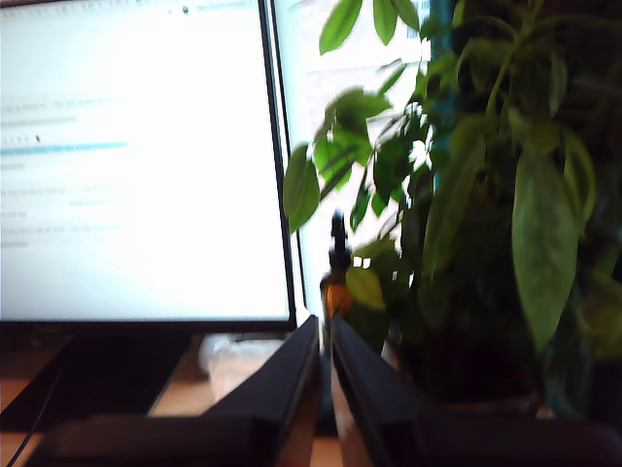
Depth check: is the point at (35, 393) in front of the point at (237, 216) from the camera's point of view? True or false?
False
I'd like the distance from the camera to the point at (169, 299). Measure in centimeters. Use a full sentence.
Measured from the camera, the point at (169, 299) is 46.1 cm away.
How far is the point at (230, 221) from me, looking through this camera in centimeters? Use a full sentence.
The distance between the camera and the point at (230, 221) comes out to 42.7 cm.
